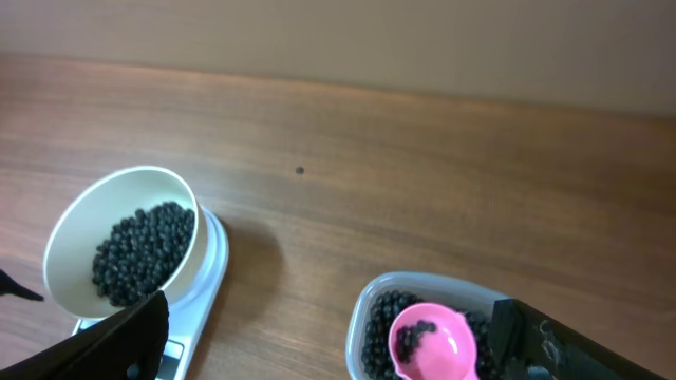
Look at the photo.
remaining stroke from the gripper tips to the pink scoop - 16 centimetres
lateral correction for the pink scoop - right
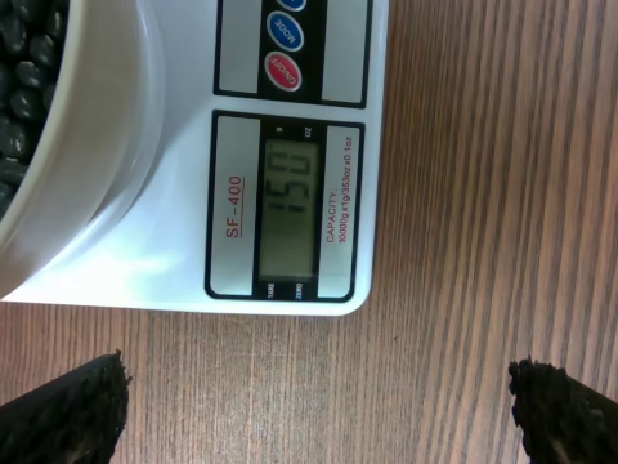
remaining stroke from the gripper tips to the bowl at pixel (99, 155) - 2 centimetres
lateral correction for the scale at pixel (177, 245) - left
